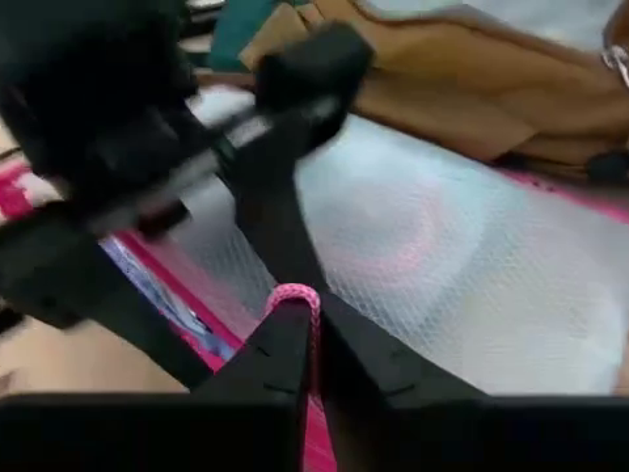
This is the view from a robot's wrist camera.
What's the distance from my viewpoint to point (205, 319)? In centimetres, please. 19.3cm
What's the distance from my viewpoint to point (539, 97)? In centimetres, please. 26.6cm
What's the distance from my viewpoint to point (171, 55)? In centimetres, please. 12.5cm
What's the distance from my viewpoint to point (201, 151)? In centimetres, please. 14.9cm
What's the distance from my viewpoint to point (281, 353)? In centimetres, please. 6.9cm
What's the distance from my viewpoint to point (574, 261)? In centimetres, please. 22.0cm
